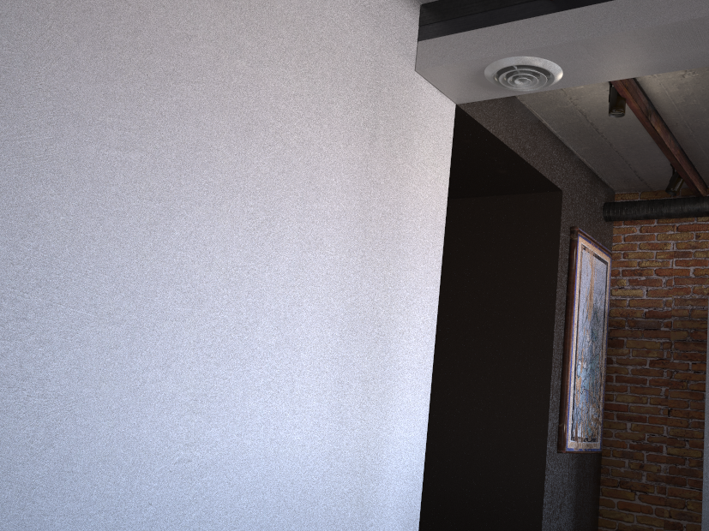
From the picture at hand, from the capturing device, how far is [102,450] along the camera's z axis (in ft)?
6.60

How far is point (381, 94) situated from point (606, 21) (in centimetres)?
91

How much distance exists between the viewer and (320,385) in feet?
9.13

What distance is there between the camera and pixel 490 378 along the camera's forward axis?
4.91 m

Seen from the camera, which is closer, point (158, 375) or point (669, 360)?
point (158, 375)

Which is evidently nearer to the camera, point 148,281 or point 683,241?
point 148,281

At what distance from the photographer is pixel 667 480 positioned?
17.1 ft

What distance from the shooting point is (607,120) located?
4.48 meters

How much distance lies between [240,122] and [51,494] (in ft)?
4.08

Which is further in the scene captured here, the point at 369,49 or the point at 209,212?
the point at 369,49

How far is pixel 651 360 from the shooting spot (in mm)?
5435

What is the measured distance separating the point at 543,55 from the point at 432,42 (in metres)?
0.51

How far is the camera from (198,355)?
2295mm

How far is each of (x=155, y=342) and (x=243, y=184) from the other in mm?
604

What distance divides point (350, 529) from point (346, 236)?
1133 millimetres

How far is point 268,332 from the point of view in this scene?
8.39 ft

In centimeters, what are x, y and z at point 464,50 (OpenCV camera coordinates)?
(47, -92, 324)

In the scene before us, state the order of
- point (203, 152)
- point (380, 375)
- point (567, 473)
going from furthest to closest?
1. point (567, 473)
2. point (380, 375)
3. point (203, 152)

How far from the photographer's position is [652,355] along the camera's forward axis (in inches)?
214

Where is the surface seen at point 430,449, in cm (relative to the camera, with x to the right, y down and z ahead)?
(51, 123, 505)

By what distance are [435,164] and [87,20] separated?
186cm

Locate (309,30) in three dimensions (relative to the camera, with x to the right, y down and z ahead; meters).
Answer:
(-0.16, -0.85, 2.76)

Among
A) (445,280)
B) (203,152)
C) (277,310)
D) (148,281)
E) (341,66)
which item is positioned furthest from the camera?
(445,280)
